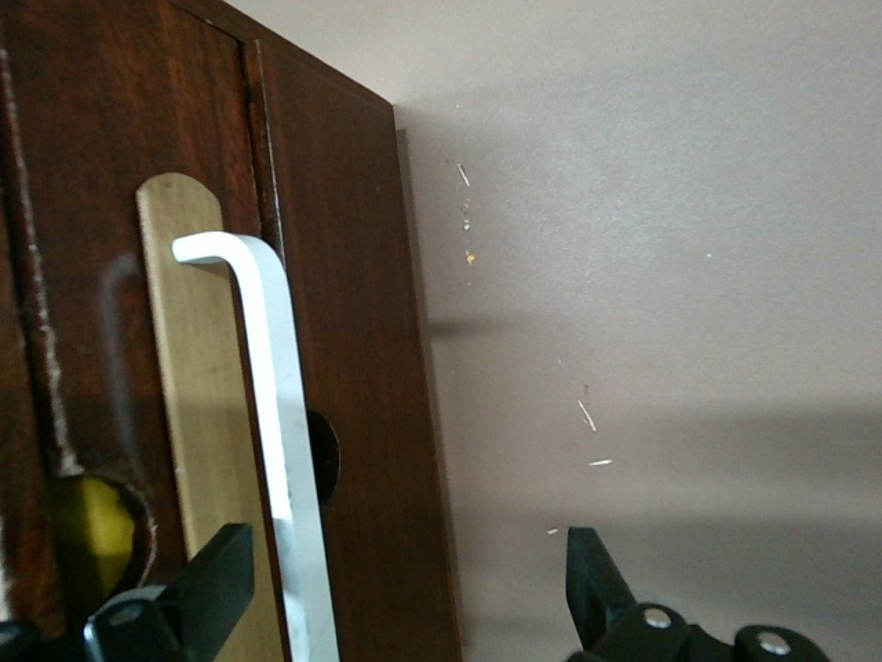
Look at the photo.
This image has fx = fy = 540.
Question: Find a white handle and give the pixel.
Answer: (281,414)

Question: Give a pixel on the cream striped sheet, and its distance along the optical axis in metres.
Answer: The camera can't see the cream striped sheet from here.

